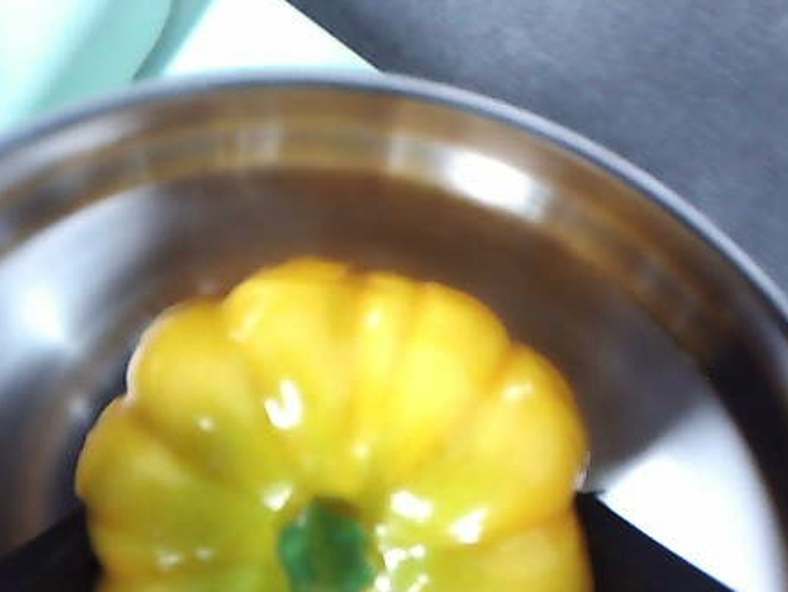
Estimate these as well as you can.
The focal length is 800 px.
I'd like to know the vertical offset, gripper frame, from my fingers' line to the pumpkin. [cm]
up by 1.8 centimetres
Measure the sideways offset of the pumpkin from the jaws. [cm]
left by 0.1 centimetres
